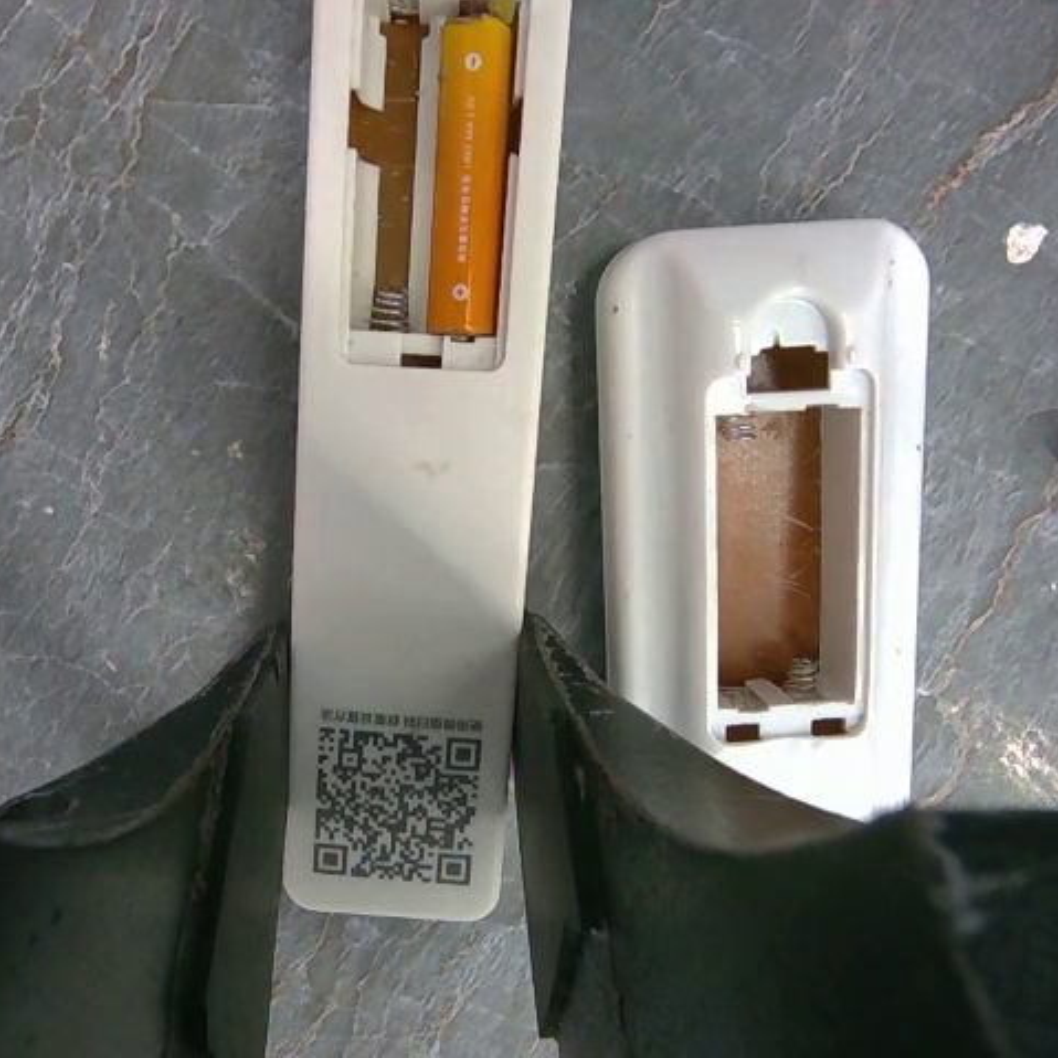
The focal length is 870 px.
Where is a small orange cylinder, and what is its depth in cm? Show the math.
Pixel: (475, 69)
Edge pixels: (437, 173), (507, 177)
Size in the image = √((507 - 437)² + (177 - 173)²) = 70 px
Actual size ≈ 1.0 cm
Distance from the camera = focal length × actual size / size in the image = 870 × 1.0 / 70 = 12.4 cm
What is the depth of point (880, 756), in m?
0.14
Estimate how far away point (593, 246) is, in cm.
14.2
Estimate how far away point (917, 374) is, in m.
0.13
